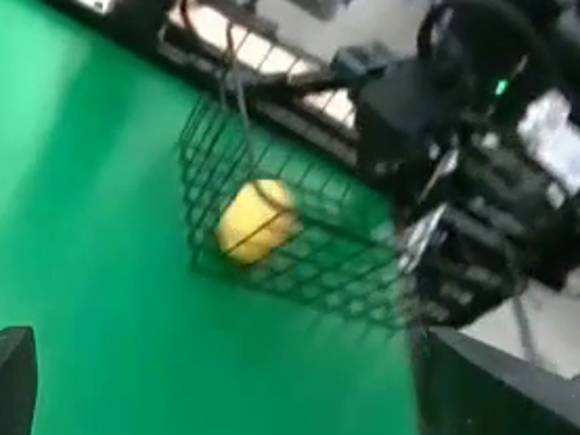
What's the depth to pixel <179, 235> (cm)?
Around 57.8 centimeters.
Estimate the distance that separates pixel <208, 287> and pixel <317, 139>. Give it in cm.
Around 28.6 centimeters.
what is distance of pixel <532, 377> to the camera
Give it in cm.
Around 9.0 centimeters.
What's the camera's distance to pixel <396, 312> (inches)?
Around 27.6 inches.
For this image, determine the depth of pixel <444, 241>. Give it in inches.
Around 34.5 inches.
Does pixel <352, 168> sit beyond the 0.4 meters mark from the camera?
Yes.
